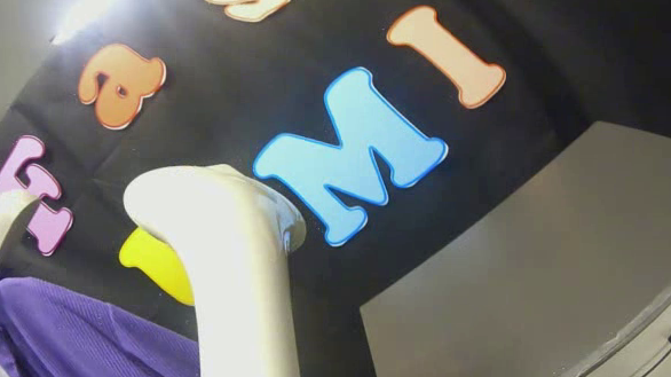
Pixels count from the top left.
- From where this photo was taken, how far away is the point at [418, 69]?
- Around 31.5 in.
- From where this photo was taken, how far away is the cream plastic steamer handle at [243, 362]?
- Around 4.0 in.
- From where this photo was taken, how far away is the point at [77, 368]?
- Around 10.1 in.
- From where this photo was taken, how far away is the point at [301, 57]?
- Around 31.5 in.
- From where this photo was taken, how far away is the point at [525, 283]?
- Around 14.9 in.
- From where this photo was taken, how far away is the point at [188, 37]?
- Around 31.2 in.
